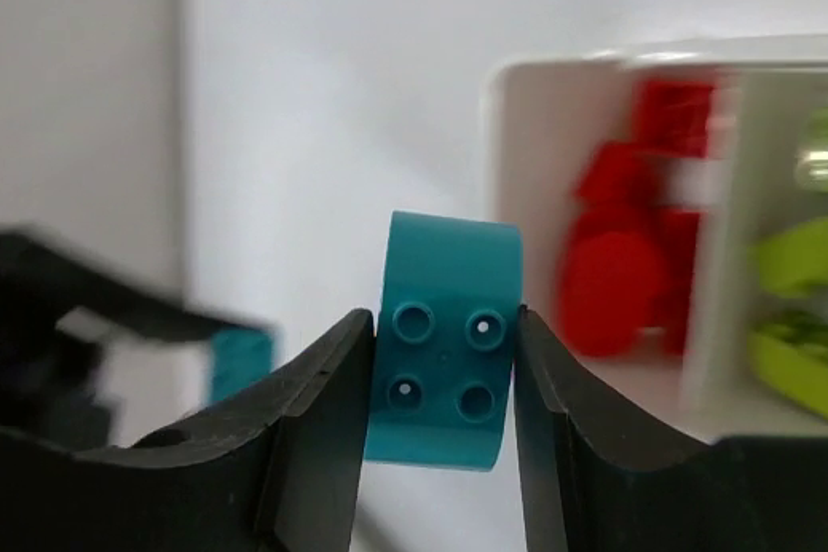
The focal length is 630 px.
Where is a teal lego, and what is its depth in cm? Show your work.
Pixel: (455, 272)
Opposite edges: (431, 464), (460, 220)
Span in the image = √((460 − 431)² + (464 − 220)²) = 246 px
Physical span ≈ 5.8 cm
Distance = focal length × physical span / span in the image = 630 × 5.8 / 246 = 14.9 cm
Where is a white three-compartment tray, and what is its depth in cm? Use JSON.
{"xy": [554, 107], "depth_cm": 27.6}
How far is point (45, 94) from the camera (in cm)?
68.8
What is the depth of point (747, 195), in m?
0.237
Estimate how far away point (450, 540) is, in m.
0.487
